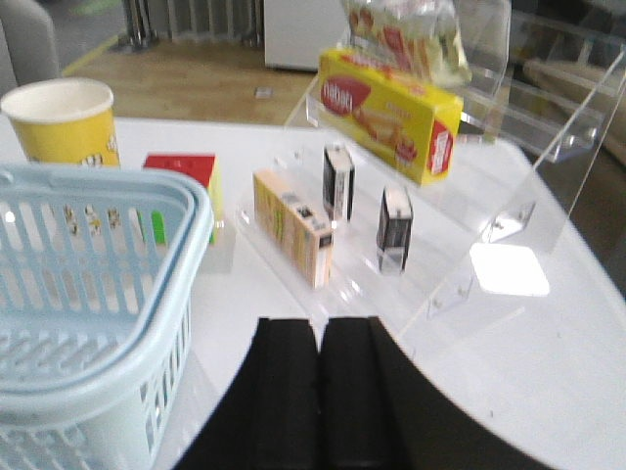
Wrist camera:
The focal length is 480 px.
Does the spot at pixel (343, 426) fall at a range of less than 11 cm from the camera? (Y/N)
Y.
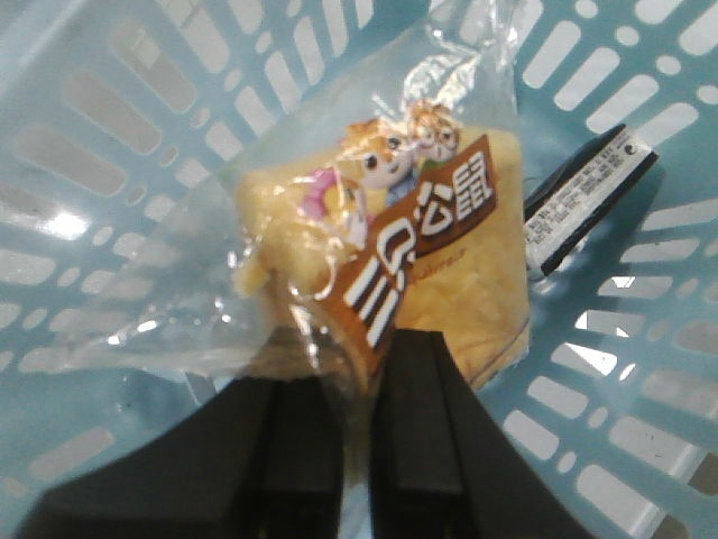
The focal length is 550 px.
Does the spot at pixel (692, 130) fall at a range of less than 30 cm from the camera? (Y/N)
Y.
